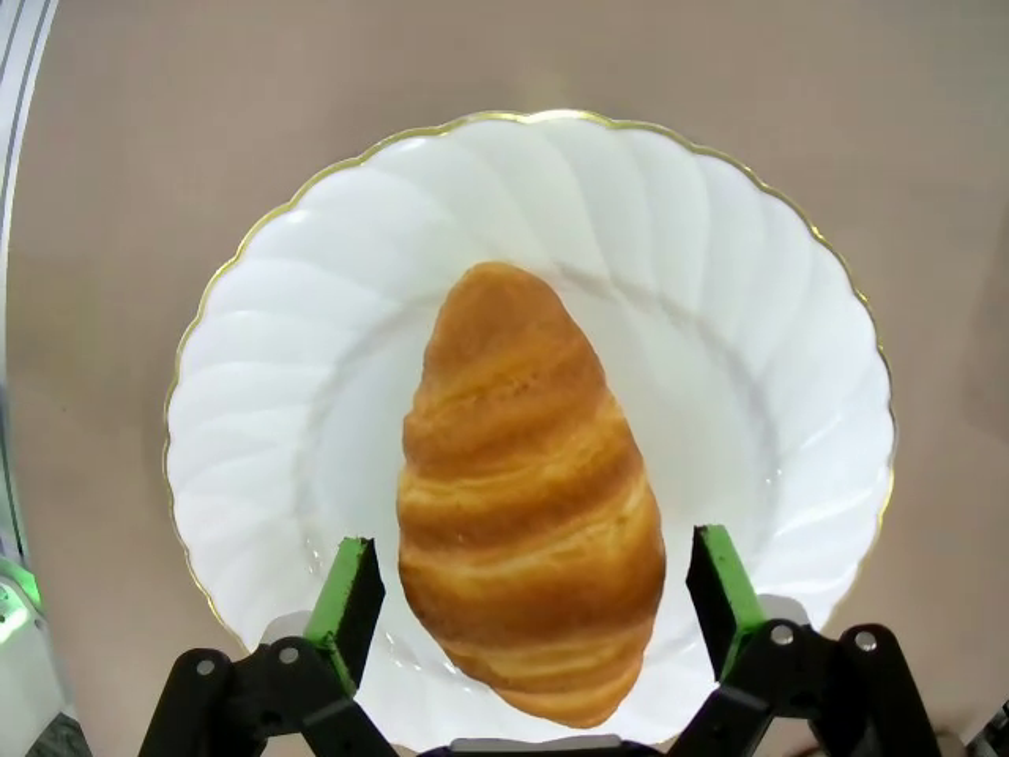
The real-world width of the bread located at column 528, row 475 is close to 6.2 cm.
